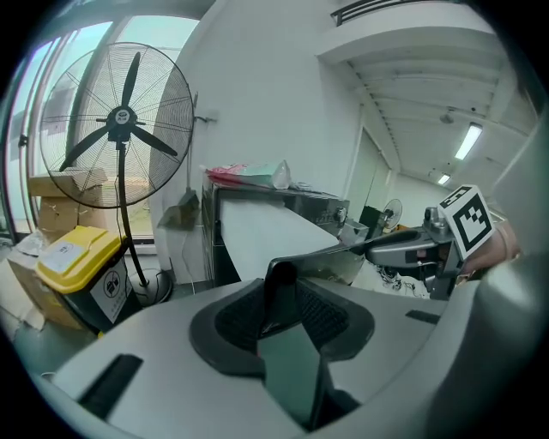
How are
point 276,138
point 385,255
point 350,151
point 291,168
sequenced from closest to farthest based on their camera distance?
point 385,255 → point 276,138 → point 291,168 → point 350,151

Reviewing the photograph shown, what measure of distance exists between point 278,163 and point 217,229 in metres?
0.23

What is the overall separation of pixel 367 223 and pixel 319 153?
1.84 metres

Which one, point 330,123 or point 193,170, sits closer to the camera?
point 193,170

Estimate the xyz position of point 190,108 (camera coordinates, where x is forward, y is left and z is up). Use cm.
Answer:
(50.4, 46.7, 59.7)

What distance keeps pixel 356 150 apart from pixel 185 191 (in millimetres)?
2282

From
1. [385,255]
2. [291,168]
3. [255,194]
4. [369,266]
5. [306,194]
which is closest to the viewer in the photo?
[385,255]

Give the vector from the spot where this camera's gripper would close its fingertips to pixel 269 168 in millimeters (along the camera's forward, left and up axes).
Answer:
(209, 23, 179)

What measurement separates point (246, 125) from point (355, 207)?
2.94 meters

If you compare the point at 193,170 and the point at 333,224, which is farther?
the point at 193,170

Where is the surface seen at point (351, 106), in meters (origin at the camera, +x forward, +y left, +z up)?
(1.354, -1.081, 1.587)

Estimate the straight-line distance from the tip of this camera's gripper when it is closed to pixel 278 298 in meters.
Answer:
0.03

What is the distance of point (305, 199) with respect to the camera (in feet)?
1.22

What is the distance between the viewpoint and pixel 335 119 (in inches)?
50.57

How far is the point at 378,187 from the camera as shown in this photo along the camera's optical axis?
350.3 cm

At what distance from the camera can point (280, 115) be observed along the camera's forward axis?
0.93 meters

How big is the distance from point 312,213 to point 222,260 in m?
0.30

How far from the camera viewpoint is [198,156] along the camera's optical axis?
74.7 centimetres

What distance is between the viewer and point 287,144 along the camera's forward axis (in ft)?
3.55

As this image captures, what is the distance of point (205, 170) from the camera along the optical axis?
14.75 inches

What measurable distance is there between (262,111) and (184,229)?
1.02 m

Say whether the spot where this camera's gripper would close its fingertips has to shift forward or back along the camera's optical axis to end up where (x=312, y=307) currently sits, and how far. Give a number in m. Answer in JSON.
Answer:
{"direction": "back", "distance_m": 0.026}

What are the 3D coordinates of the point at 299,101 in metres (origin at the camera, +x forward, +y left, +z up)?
(0.959, -0.226, 1.082)

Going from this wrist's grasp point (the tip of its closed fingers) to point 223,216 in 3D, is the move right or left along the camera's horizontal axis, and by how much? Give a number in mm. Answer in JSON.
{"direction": "left", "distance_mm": 119}

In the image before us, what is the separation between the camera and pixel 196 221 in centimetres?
75.4

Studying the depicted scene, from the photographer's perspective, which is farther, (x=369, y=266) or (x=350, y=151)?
(x=369, y=266)

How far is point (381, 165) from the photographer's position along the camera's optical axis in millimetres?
3087
